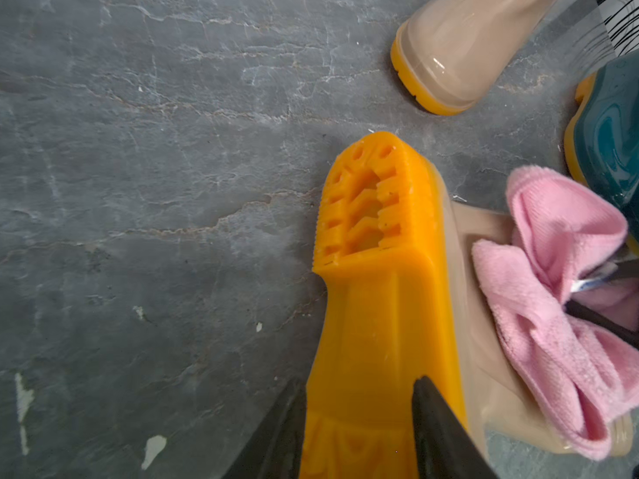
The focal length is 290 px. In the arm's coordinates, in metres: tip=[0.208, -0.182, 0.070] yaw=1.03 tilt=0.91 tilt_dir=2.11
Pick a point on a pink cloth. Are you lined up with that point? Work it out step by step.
Pink cloth: at (588, 376)
Going straight down, the gripper lands at: (294, 361)
Gap right in the image ≈ 0.162 m
Gap up in the image ≈ -0.011 m
Image right, in the arm's axes = (cos(yaw), sin(yaw)) = (cos(1.03), sin(1.03)) = (0.515, 0.857)
Image up, in the arm's axes = (-sin(yaw), cos(yaw)) = (-0.857, 0.515)
Move = gap right · image right + gap up · image up = 0.162 · (0.515, 0.857) + (-0.011) · (-0.857, 0.515) = (0.093, 0.133) m
Target = tip + move = (0.208, -0.182) + (0.093, 0.133) = (0.301, -0.049) m
Distance to move = √(0.093² + 0.133²) = 0.162 m
Lined up (within 0.02 m)? 0.162 ≥ 0.02, so no
